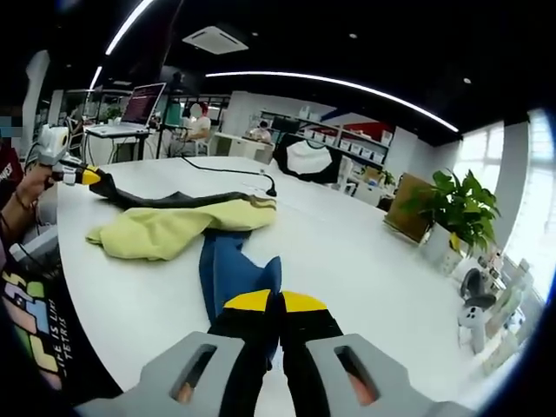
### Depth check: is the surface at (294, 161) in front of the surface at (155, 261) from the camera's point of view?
nope

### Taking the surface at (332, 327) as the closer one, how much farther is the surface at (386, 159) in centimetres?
approximately 406.5 cm

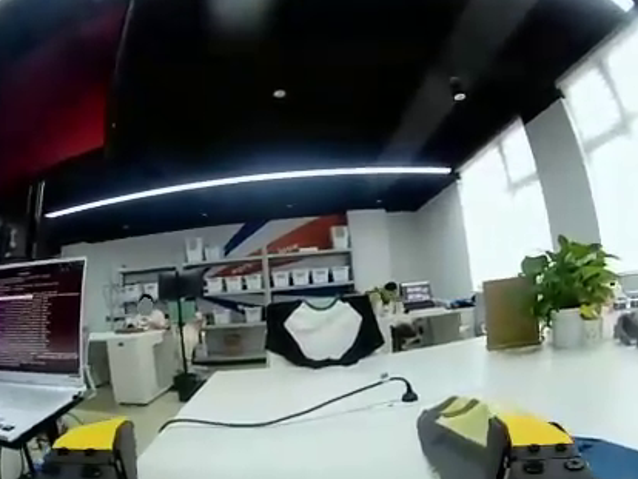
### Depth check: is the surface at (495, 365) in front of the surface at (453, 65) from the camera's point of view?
yep

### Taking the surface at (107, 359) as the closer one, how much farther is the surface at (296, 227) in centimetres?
approximately 262.4 cm

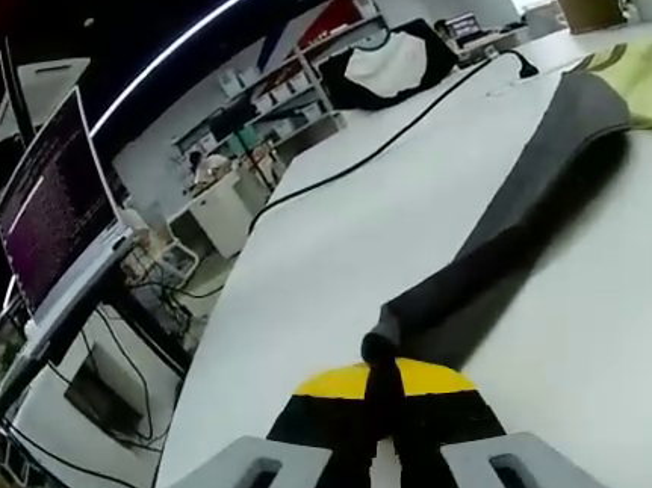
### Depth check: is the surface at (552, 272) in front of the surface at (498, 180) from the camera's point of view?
yep

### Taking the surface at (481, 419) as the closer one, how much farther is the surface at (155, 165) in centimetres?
approximately 529.0 cm

